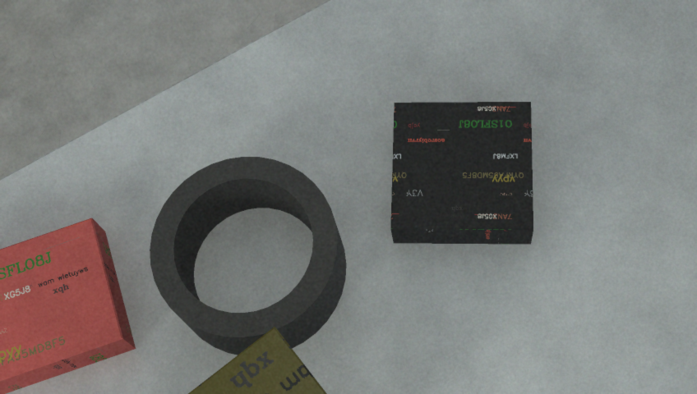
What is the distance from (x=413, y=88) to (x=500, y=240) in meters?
0.11

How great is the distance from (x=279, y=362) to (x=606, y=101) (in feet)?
1.00

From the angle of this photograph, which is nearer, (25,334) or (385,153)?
(25,334)

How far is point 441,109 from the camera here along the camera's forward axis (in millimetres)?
631

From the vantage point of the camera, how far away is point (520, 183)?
611 millimetres

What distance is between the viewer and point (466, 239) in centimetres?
62.1

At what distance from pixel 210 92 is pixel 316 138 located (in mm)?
75

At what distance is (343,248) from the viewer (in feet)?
2.05

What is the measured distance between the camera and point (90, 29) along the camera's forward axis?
1797 millimetres

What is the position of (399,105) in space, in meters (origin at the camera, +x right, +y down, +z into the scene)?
(0.030, -0.053, 0.634)

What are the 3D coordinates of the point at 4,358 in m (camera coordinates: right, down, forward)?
(-0.189, 0.089, 0.605)

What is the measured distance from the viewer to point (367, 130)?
66.1 centimetres

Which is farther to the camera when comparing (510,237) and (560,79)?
(560,79)

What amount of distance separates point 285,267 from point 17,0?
135.1 centimetres

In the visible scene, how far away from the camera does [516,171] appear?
613mm

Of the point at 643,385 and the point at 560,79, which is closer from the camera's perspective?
the point at 643,385

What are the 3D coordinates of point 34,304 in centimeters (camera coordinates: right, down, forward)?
(-17.5, 6.0, 61.4)

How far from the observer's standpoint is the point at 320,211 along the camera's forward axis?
0.59m

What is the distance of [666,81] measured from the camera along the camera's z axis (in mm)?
653

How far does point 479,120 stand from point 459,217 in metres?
0.06

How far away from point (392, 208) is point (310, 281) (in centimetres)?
6.7
